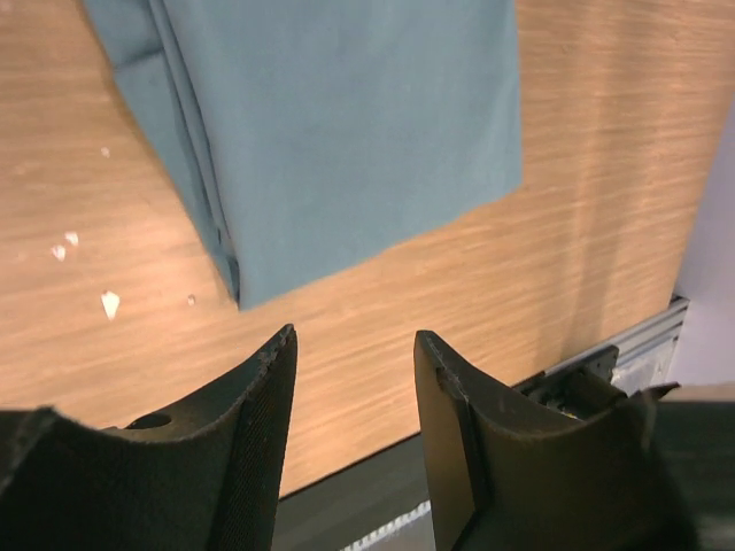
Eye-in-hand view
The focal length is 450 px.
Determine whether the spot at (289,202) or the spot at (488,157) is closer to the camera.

spot at (289,202)

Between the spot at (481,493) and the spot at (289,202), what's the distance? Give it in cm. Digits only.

25.4

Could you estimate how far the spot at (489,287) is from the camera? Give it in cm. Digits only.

45.9

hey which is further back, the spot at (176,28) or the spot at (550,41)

spot at (550,41)

